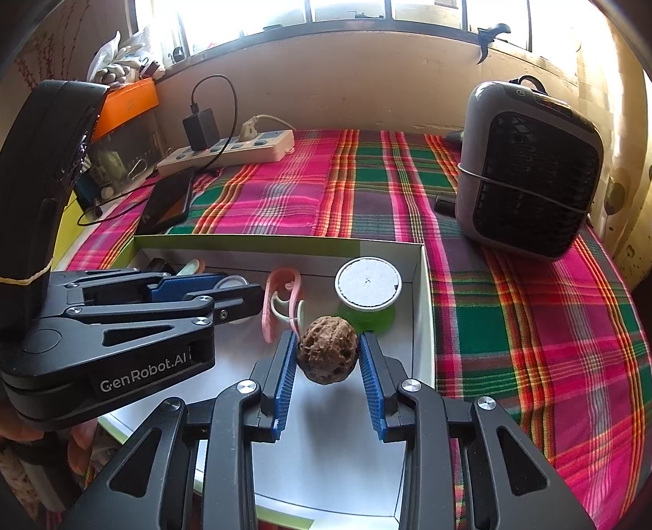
the spot at (406, 370) vs the spot at (338, 468), which is further away spot at (406, 370)
the spot at (209, 391) vs the spot at (447, 246), which is further away spot at (447, 246)
Depth of the spot at (497, 89) from the viewer (centimeters)? Digits only. 10.4
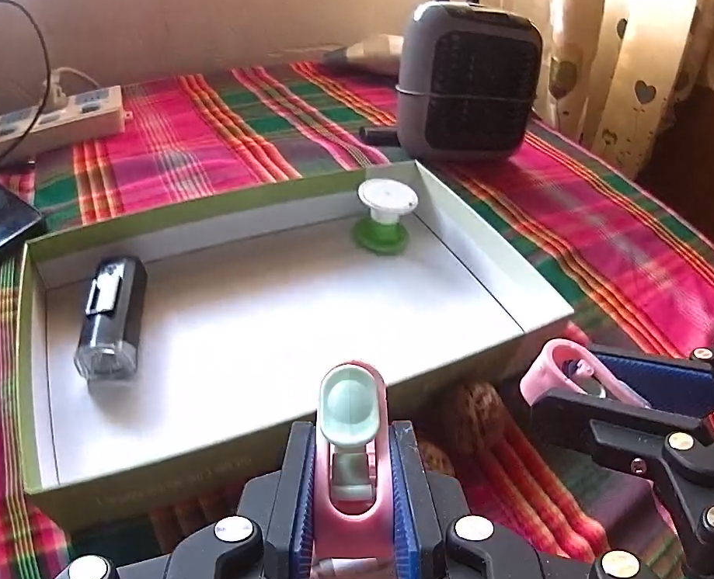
the spot at (607, 532) vs the spot at (320, 5), which is further away spot at (320, 5)
the spot at (539, 528) vs the spot at (227, 138), which is further away spot at (227, 138)
Depth of the spot at (269, 537) from the viewer (centimeters)? Digits only. 7.5
